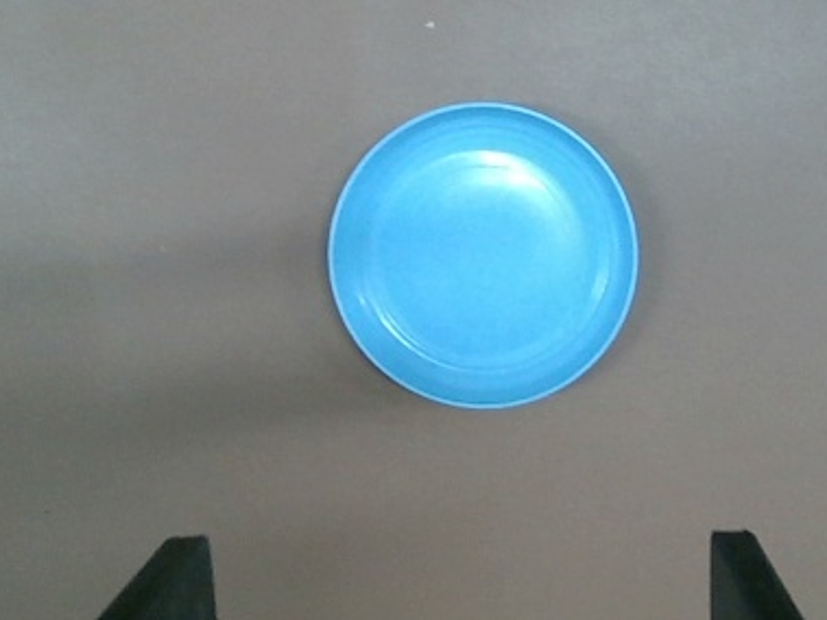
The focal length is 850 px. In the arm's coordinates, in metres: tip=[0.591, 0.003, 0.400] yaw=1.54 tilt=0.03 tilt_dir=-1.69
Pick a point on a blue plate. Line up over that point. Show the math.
Blue plate: at (481, 236)
Where the gripper would land: (511, 262)
Gap right in the image ~ -0.020 m
Gap up in the image ~ 0.017 m
Image right, in the arm's axes = (cos(yaw), sin(yaw)) = (cos(1.54), sin(1.54)) = (0.031, 1.000)
Image up, in the arm's axes = (-sin(yaw), cos(yaw)) = (-1.000, 0.031)
Move = gap right * image right + gap up * image up = -0.020 * (0.031, 1.000) + 0.017 * (-1.000, 0.031) = (-0.018, -0.019) m
Target = tip + move = (0.591, 0.003) + (-0.018, -0.019) = (0.573, -0.016) m
Length of the move = sqrt((-0.018)**2 + (-0.019)**2) = 0.026 m
Lined up to begin with (within 0.02 m)? 0.026 >= 0.02, so no
